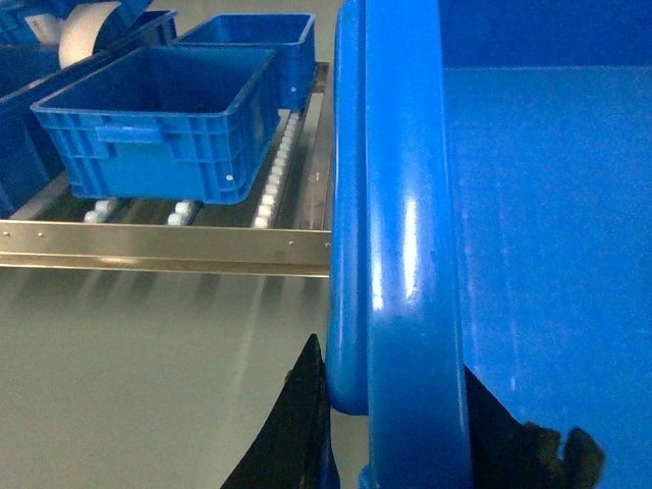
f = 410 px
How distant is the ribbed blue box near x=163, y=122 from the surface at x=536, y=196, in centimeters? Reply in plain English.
Measured in 3D, the distance from the surface at x=536, y=196 to the ribbed blue box near x=163, y=122 is 54.9 centimeters.

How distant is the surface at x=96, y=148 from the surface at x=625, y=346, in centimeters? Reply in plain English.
Measured in 3D, the distance from the surface at x=625, y=346 to the surface at x=96, y=148 is 72.1 centimeters.

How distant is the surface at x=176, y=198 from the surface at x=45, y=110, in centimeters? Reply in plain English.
Measured in 3D, the distance from the surface at x=45, y=110 to the surface at x=176, y=198 is 22.4 centimeters.

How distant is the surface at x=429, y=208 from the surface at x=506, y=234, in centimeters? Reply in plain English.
Measured in 3D, the distance from the surface at x=506, y=234 to the surface at x=429, y=208 is 18.6 centimeters.

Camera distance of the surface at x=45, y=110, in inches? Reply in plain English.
The camera sees the surface at x=45, y=110 at a depth of 24.3 inches.

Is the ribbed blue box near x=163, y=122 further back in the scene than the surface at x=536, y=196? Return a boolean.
true

